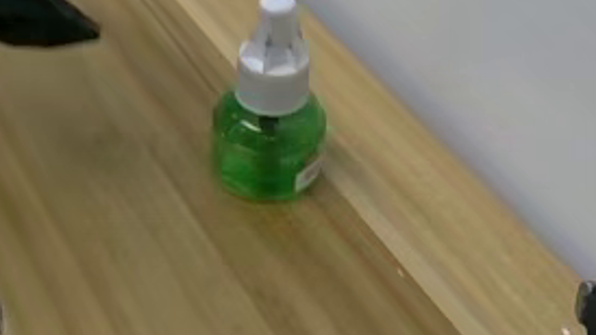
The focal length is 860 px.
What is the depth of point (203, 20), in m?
0.450
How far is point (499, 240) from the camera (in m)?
0.350
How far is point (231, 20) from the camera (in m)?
0.451
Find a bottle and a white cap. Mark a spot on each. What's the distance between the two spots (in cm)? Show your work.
Bottle: at (268, 122), depth ≈ 33.6 cm
White cap: at (272, 68), depth ≈ 31.8 cm
Offset across the image ≈ 1.8 cm
Depth offset = 33.6 - 31.8 = 1.8 cm
Total distance = √(offset across the image² + depth offset²) = √(1.8² + 1.8²) = 2.5 cm
